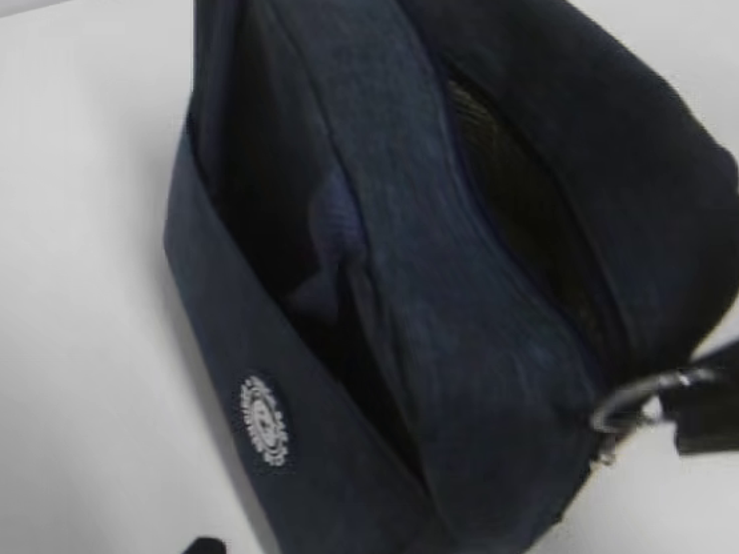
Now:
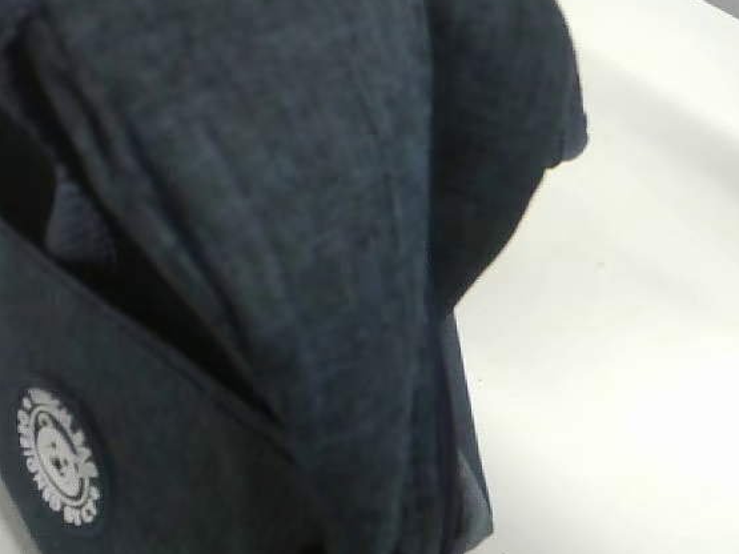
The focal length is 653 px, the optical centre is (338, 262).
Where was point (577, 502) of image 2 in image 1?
[632, 487]
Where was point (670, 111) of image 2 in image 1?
out of view
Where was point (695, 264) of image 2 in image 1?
out of view
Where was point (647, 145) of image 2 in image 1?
out of view
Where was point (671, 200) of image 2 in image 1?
out of view
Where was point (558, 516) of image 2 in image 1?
[614, 494]
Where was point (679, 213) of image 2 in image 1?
out of view
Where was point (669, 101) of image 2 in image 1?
out of view
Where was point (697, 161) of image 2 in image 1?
out of view
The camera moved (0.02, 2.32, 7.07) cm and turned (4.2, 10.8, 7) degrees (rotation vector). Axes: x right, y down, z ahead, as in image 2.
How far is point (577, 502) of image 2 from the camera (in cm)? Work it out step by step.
In image 1: (632, 487)
Lens distortion: small
With the camera's turn undone = (632, 487) rotated by (-4.2, -10.8, -7) degrees = (526, 496)
Shift in x = 526 - 577 = -51 px
Pixels from centre = 526 - 338 = 188 px
Depth = (focal length * move right - pixels from centre * move ahead) / shift = (653 * 0.02 - 188 * 7.07) / (-51) = (13.06 - 1329.16) / (-51) = -1316.1 / (-51) = 25.8 cm
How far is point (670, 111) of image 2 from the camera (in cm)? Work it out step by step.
In image 1: out of view, so can't triangulate
Depth by eye ~ 45.2 cm
